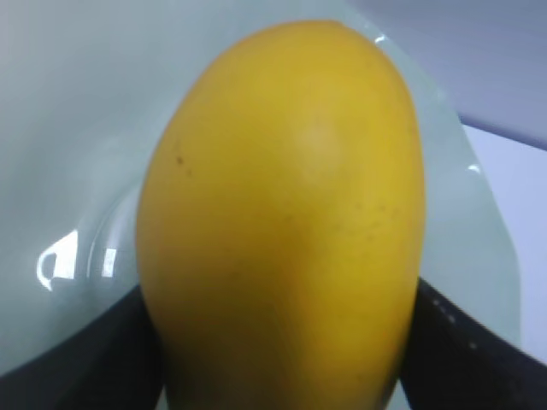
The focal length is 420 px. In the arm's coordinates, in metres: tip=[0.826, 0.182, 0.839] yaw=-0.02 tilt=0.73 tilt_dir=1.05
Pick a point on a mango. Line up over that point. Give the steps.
Mango: pixel (282, 222)
Spot straight below the gripper: (281, 300)
Gap right in the image: about -0.021 m
Gap up in the image: about 0.014 m
Image right, in the arm's axes = (cos(yaw), sin(yaw)) = (cos(-0.02), sin(-0.02)) = (1.000, -0.020)
Image up, in the arm's axes = (-sin(yaw), cos(yaw)) = (0.020, 1.000)
Move = gap right * image right + gap up * image up = -0.021 * (1.000, -0.020) + 0.014 * (0.020, 1.000) = (-0.021, 0.014) m
New position = tip + move = (0.826, 0.182) + (-0.021, 0.014) = (0.805, 0.196) m
Length of the move = sqrt((-0.021)^2 + 0.014^2) = 0.025 m
Lined up already (within 0.02 m)? 0.025 >= 0.02, so no
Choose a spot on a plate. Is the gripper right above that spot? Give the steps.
Plate: pixel (68, 127)
Spot straight below the gripper: (281, 300)
Gap right in the image: about -0.064 m
Gap up in the image: about 0.063 m
Image right, in the arm's axes = (cos(yaw), sin(yaw)) = (cos(-0.02), sin(-0.02)) = (1.000, -0.020)
Image up, in the arm's axes = (-sin(yaw), cos(yaw)) = (0.020, 1.000)
Move = gap right * image right + gap up * image up = -0.064 * (1.000, -0.020) + 0.063 * (0.020, 1.000) = (-0.063, 0.064) m
New position = tip + move = (0.826, 0.182) + (-0.063, 0.064) = (0.763, 0.246) m
Length of the move = sqrt((-0.063)^2 + 0.064^2) = 0.090 m
Lined up (within 0.02 m)? 0.090 >= 0.02, so no
